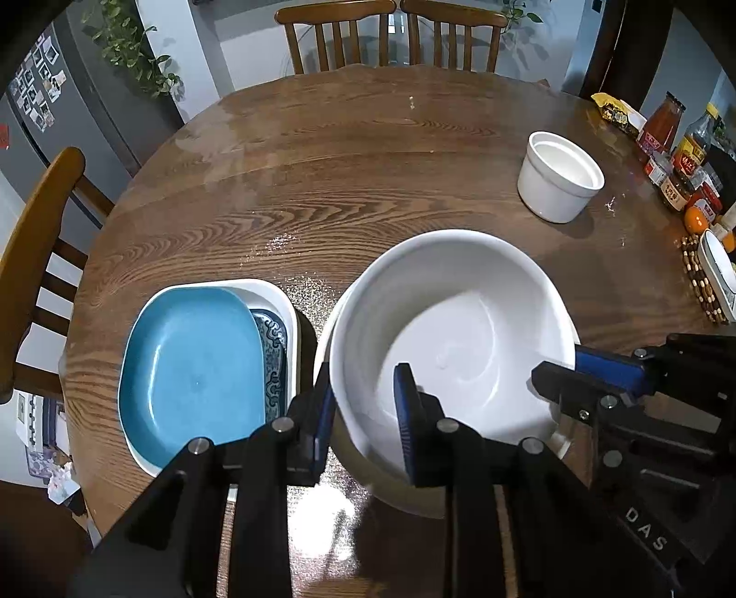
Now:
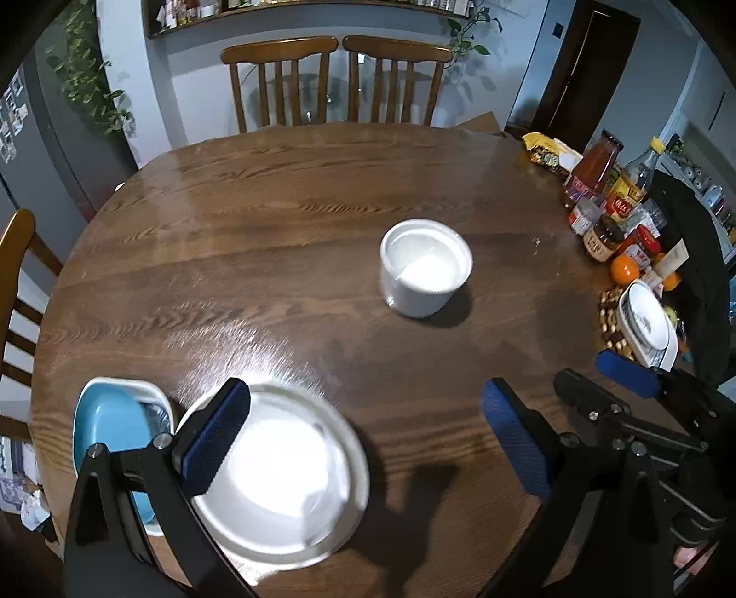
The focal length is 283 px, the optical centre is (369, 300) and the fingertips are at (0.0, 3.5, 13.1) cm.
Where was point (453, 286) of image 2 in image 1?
[594, 191]
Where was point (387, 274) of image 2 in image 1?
[538, 170]
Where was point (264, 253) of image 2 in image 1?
[388, 156]
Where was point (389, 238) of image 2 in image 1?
[532, 141]
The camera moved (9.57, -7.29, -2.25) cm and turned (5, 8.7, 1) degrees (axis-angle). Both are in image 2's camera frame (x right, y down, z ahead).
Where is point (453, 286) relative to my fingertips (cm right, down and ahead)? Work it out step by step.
Same point in image 1: (594, 191)
Lens distortion: too large to triangulate
Depth by eye ~ 23.1 cm
Right of the camera ~ 7.0 cm
Down from the camera ~ -1.2 cm
Offset = (right, down, depth) - fingertips = (7.0, -1.2, 23.1) - (0.0, 3.5, 13.1) = (7.0, -4.7, 10.0) cm
Between the fingers? no
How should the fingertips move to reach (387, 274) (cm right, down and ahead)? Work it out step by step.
Same point in image 1: (538, 170)
Lens distortion: too large to triangulate
Depth by eye ~ 24.2 cm
Right of the camera = (x - centre x) * depth / focal length = (387 - 369) * 24.2 / 283 = 1.5 cm
Down from the camera = (y - centre y) * depth / focal length = (274 - 300) * 24.2 / 283 = -2.2 cm
Offset = (right, down, depth) - fingertips = (1.5, -2.2, 24.2) - (0.0, 3.5, 13.1) = (1.5, -5.7, 11.1) cm
Between the fingers? no
